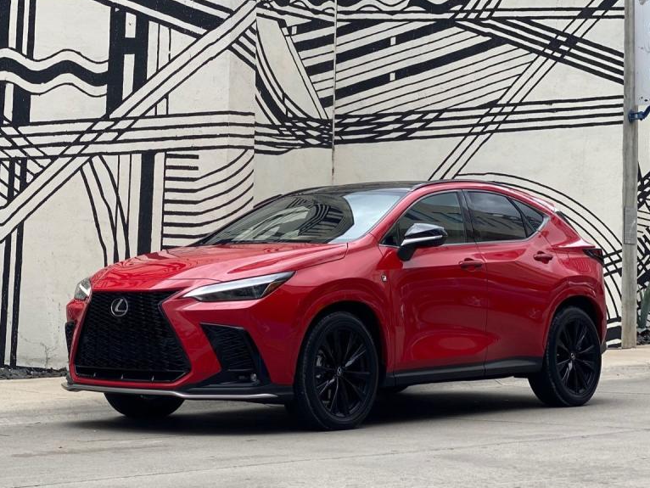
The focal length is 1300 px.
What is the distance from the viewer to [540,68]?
54.7 ft

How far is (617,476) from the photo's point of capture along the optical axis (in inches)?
284

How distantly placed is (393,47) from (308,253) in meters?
8.08

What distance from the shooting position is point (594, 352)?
36.3 feet

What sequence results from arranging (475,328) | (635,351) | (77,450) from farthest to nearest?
(635,351) → (475,328) → (77,450)

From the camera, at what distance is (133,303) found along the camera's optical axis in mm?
8675

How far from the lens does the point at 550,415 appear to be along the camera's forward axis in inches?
406

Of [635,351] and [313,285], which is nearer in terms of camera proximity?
[313,285]

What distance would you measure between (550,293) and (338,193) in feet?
6.34

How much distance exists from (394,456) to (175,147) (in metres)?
6.16

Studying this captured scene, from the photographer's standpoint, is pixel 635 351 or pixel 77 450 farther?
pixel 635 351

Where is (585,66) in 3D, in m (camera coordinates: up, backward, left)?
(2.28, -16.69, -3.34)

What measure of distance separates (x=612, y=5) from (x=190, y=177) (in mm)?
6551

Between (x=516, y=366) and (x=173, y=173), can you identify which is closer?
(x=516, y=366)

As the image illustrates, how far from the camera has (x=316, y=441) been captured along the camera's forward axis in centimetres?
849

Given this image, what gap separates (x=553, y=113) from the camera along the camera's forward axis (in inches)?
655

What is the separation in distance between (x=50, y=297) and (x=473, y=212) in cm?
497

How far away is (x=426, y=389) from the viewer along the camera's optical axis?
12359 mm

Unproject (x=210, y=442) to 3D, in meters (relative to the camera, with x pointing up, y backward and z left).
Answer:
(-1.31, -8.57, 0.75)

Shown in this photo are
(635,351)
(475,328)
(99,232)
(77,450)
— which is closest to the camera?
(77,450)

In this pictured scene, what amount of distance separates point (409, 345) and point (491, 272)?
3.46 ft

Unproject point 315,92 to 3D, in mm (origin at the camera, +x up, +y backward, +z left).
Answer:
(1871, -16044, 121)

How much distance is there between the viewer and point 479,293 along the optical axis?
9883 mm
